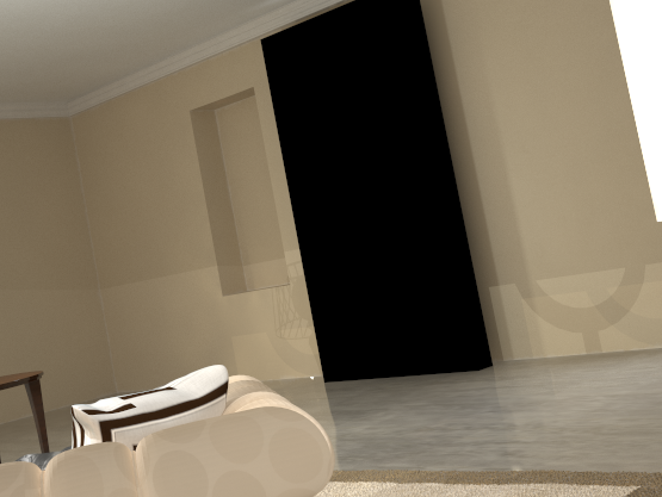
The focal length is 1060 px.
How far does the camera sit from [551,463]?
3.25m

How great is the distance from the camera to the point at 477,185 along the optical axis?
19.1 feet

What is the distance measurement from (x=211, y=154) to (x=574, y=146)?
303 centimetres

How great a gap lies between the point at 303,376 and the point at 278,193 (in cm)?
120

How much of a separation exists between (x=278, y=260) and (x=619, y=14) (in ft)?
10.1

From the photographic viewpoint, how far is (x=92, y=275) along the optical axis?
27.8ft

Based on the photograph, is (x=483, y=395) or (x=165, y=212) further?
(x=165, y=212)

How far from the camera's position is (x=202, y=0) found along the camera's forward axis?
6153 mm

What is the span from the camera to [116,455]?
1.36 metres

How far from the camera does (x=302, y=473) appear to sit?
54.3 inches

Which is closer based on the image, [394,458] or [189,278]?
[394,458]

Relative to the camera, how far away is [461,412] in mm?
4447

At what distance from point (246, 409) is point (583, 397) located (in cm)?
301

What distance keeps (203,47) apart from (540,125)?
2.73m

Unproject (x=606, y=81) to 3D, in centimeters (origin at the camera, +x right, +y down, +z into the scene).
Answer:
(137, -83, 520)

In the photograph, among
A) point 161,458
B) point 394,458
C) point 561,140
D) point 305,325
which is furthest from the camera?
point 305,325

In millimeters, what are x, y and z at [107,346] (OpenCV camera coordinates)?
(-1769, 769, 8478)

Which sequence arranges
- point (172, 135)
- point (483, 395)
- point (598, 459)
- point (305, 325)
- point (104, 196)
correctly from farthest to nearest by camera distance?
1. point (104, 196)
2. point (172, 135)
3. point (305, 325)
4. point (483, 395)
5. point (598, 459)

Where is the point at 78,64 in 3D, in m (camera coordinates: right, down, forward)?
(-1.75, -1.27, 7.24)

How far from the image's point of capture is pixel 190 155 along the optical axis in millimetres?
7513

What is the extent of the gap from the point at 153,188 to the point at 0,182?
46.7 inches

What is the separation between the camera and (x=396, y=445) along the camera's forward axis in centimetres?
402
